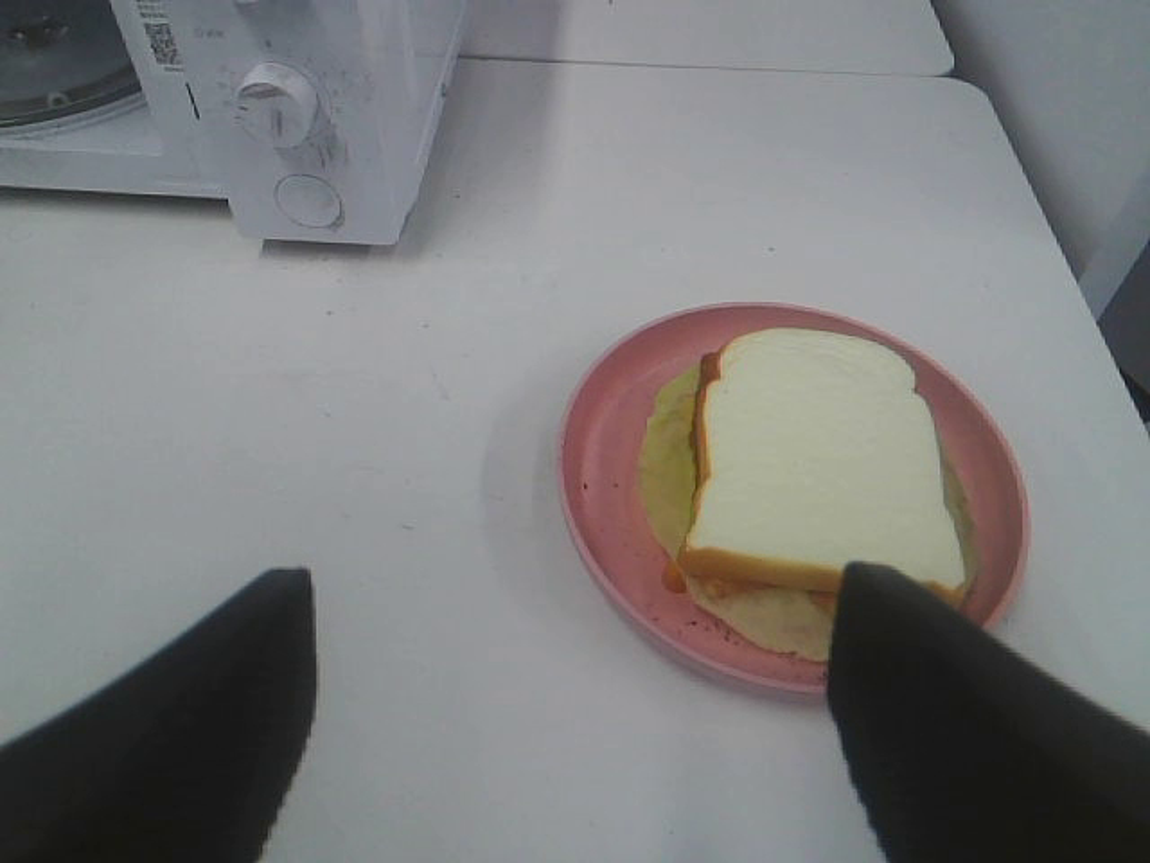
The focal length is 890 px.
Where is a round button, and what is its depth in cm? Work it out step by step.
Position in the image: (309, 202)
Opposite edges: (277, 201), (340, 201)
Apparent size = 340 - 277 = 63 px
Real size ≈ 3.5 cm
Depth = focal length · real size / apparent size = 890 · 3.5 / 63 = 49.4 cm
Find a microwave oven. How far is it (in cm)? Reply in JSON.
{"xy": [293, 108], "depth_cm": 44.2}
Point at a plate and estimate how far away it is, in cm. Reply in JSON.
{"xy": [608, 412], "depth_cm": 44.6}
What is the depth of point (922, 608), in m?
0.102
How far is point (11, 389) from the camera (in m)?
0.468
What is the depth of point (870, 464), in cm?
37.7
